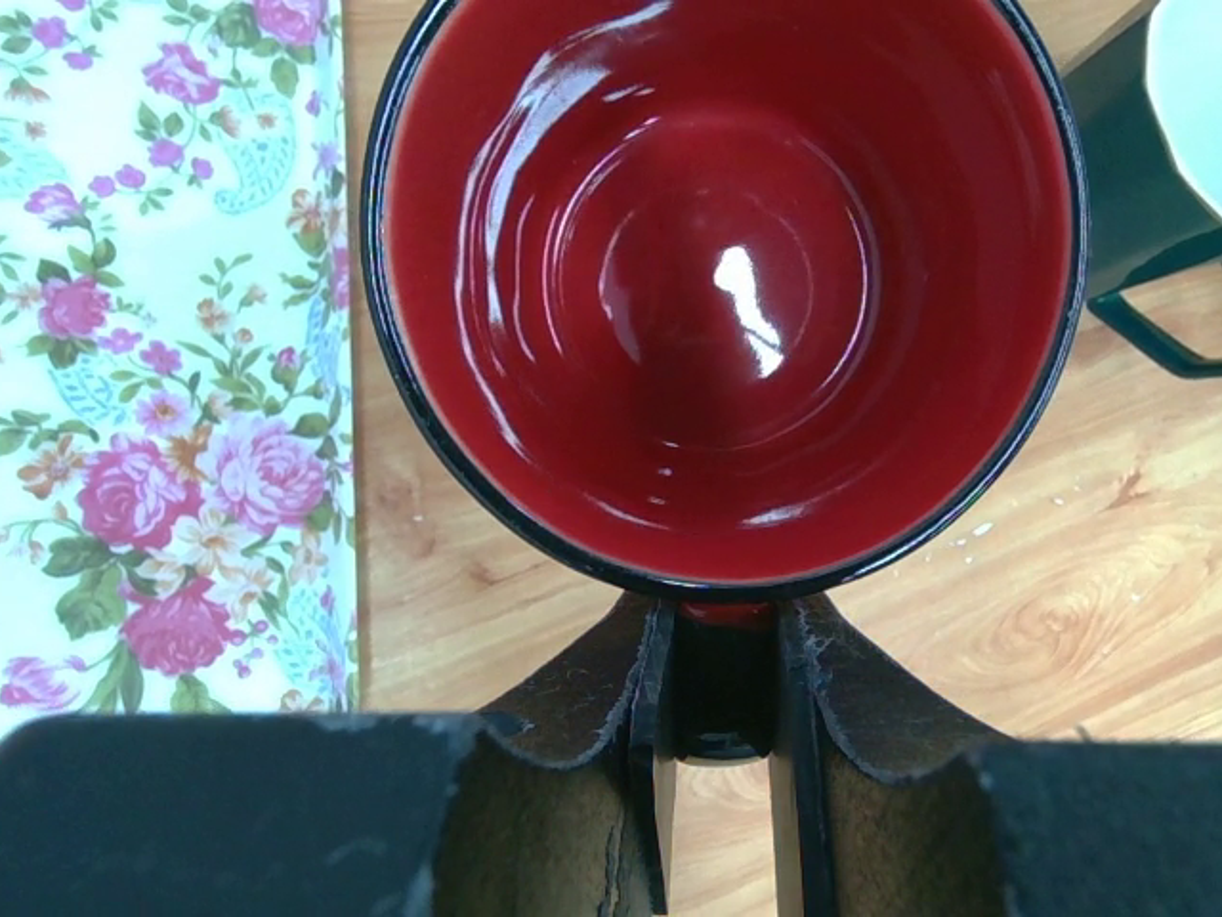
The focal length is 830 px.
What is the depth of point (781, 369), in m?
0.146
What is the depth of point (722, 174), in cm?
14.0
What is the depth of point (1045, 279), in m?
0.106
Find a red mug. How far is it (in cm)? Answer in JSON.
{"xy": [722, 209], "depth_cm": 14.2}
